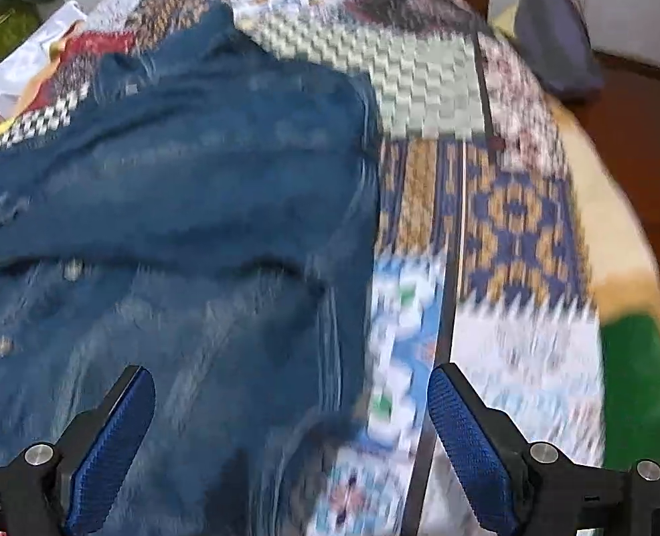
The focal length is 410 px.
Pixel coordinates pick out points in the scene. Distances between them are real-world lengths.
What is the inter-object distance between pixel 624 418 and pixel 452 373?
0.555 feet

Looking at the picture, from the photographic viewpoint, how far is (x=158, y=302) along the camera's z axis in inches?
10.55

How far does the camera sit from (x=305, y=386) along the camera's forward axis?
216 mm

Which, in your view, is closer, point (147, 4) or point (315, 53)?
point (315, 53)

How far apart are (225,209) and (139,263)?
0.08 meters

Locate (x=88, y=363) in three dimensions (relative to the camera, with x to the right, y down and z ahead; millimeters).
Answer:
(-157, 65, 233)

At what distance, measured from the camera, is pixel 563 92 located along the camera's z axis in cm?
116.5

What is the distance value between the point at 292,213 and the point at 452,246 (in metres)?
0.12

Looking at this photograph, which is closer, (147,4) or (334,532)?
(334,532)

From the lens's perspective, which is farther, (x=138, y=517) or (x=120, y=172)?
(x=120, y=172)

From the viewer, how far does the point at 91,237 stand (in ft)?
1.00

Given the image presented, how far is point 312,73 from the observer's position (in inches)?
14.30

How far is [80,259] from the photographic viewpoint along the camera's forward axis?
0.30m

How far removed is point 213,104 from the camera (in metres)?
0.35

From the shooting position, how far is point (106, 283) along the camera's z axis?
28.7 centimetres

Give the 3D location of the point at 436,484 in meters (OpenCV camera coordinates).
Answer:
(0.058, 0.115, 0.193)

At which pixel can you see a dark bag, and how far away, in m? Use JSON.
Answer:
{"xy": [553, 33], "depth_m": 1.094}

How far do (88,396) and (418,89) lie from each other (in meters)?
0.40
